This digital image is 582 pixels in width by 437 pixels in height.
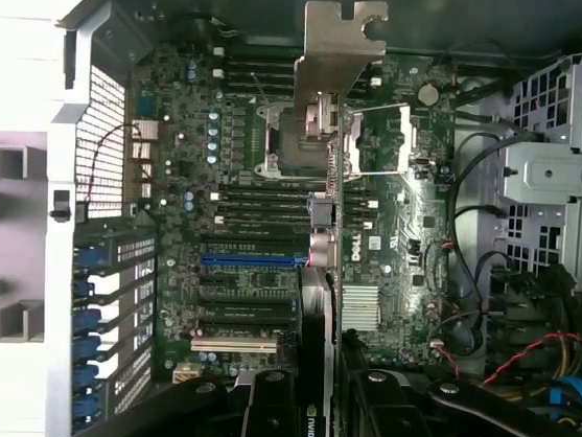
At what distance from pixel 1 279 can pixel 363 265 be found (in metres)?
0.361

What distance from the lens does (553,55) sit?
38.0cm

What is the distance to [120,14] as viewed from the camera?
28.0cm

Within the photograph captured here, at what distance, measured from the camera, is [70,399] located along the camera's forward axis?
0.254 meters

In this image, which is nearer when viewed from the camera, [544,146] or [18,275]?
[544,146]

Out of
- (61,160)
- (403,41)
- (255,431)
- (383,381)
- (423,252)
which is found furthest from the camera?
(423,252)

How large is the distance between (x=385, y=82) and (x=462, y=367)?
28.9cm

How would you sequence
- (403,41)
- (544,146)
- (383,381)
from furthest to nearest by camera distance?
(403,41), (544,146), (383,381)

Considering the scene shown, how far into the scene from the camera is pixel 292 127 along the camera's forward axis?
39.5 centimetres

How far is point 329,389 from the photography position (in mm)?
130

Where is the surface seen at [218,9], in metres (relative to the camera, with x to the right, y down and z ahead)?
(-0.058, -0.168, 0.331)

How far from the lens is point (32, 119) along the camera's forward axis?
415 mm

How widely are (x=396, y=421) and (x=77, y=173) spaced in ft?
0.787

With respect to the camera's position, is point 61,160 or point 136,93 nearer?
point 61,160

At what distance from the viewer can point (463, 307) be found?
40.2cm

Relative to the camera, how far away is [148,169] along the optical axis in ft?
1.254

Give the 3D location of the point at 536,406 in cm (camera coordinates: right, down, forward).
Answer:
(18.6, 14.2, 30.4)

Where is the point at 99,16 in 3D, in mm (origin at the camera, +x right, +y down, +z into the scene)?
(-121, -128, 261)

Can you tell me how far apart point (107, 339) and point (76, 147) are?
0.139m

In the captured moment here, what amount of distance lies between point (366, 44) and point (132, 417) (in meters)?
0.113

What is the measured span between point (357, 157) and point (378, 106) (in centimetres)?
5.7

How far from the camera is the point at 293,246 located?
0.399m

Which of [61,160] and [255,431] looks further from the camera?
[61,160]
